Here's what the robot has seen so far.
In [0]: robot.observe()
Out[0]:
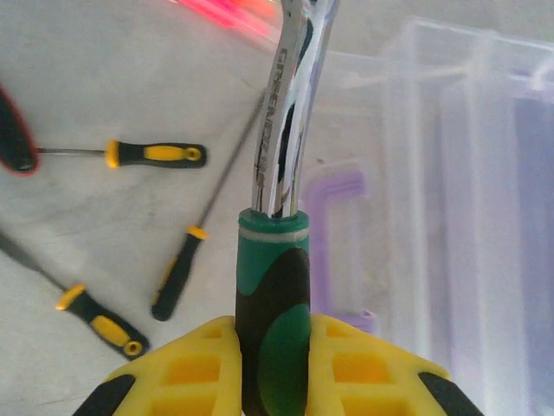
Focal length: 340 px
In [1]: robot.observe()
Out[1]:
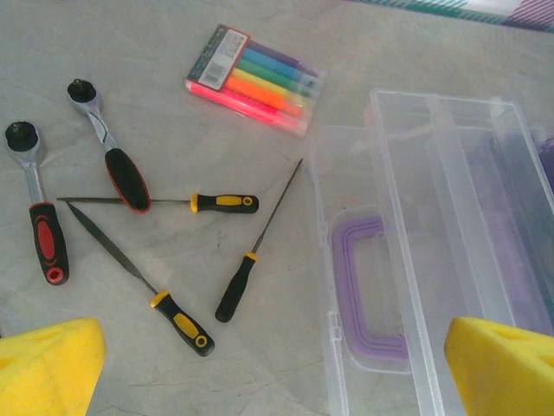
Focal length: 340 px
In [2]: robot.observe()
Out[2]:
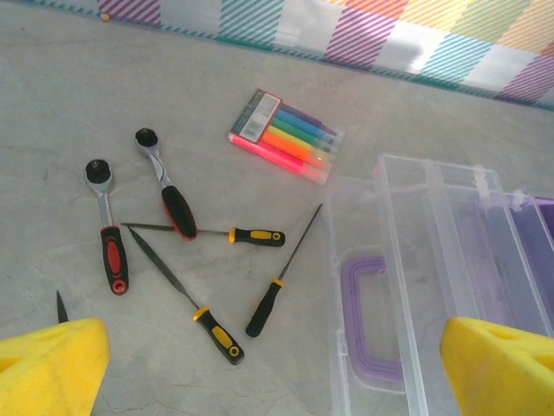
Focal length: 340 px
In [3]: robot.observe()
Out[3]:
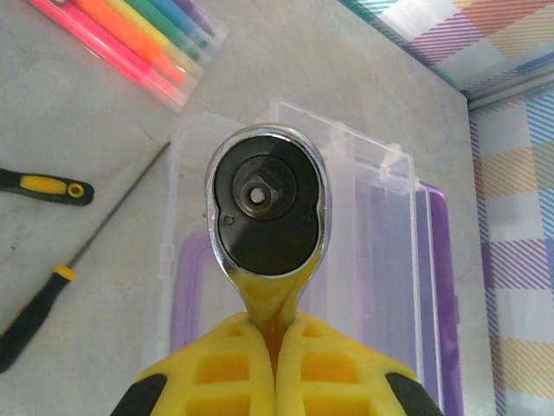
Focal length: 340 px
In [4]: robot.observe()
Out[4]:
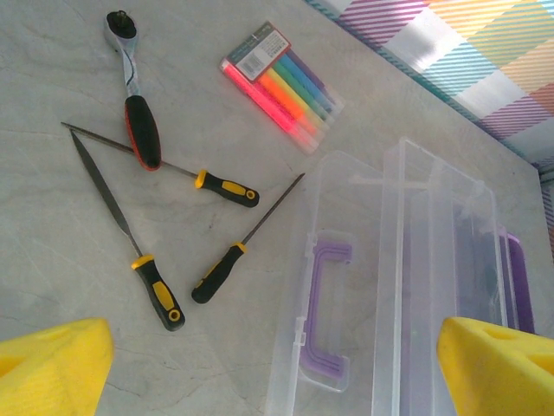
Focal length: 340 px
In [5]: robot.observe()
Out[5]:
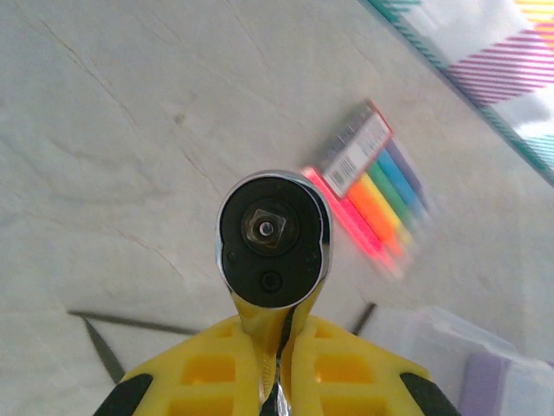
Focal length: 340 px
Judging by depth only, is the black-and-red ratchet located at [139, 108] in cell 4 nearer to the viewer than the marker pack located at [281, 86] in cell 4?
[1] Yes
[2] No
1
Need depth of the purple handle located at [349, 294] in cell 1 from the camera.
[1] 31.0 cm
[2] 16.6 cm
1
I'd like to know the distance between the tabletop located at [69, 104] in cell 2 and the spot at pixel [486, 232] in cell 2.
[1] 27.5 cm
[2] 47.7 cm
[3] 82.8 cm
2
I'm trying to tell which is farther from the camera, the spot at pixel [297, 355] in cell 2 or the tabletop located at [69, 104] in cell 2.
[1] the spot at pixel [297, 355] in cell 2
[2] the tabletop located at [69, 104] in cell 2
2
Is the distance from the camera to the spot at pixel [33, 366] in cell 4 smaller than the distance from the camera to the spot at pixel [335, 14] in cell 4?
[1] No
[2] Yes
2
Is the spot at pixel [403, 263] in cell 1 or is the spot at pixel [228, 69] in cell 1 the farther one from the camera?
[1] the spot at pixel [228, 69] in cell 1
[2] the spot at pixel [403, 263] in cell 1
1
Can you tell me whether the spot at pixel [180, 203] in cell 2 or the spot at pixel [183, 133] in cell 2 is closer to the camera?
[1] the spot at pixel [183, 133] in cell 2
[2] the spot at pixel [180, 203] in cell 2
2
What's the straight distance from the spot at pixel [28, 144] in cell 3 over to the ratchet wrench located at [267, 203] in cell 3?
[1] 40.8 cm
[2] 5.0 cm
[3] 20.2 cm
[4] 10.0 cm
3
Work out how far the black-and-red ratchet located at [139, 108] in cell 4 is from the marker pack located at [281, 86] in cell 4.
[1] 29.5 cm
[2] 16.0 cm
2
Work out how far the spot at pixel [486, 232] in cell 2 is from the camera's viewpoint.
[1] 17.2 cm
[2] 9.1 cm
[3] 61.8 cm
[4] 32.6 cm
4
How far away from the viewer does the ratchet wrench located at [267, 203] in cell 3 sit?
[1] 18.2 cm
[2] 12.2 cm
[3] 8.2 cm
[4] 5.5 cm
3
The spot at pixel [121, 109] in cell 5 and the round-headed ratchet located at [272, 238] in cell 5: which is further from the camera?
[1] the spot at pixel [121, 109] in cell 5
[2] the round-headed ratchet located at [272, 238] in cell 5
1
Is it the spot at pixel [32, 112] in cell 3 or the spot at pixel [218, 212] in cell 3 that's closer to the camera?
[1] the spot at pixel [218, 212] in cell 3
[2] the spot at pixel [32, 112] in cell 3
1
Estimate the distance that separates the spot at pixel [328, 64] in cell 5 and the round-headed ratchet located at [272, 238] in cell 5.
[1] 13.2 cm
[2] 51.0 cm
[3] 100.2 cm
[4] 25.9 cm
4
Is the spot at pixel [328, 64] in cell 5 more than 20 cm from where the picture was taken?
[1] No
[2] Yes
2
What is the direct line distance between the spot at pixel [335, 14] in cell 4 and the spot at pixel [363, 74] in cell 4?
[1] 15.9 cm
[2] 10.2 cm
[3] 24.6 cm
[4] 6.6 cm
2
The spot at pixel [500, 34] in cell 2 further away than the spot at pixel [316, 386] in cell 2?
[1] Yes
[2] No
1
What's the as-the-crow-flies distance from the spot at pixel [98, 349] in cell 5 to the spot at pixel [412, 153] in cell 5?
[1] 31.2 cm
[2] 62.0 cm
1
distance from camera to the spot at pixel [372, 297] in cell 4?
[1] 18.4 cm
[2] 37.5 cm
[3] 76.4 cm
2
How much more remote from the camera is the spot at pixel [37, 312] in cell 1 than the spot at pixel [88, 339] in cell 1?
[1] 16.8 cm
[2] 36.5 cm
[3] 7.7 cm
1
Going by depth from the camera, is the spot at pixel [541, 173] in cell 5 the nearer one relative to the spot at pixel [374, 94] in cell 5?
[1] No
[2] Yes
1
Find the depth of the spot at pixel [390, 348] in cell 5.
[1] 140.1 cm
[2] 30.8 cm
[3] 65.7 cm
2
